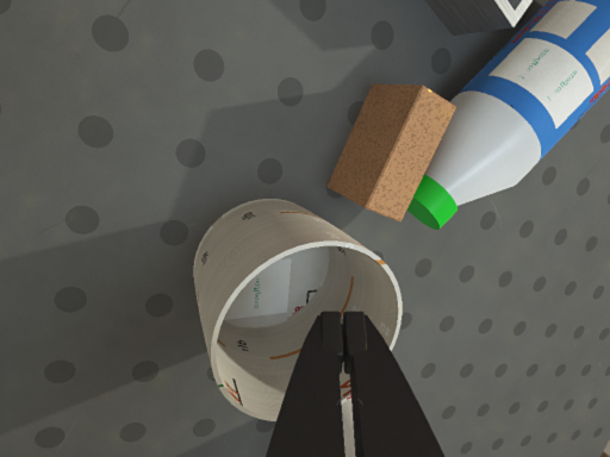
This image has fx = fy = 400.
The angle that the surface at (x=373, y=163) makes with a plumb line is 0°.
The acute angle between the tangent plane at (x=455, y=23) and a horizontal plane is 90°.
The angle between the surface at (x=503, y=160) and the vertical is 63°.
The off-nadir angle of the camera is 29°.
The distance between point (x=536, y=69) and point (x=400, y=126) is 73 millimetres.
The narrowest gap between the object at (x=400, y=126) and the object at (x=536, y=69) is 5 millimetres.
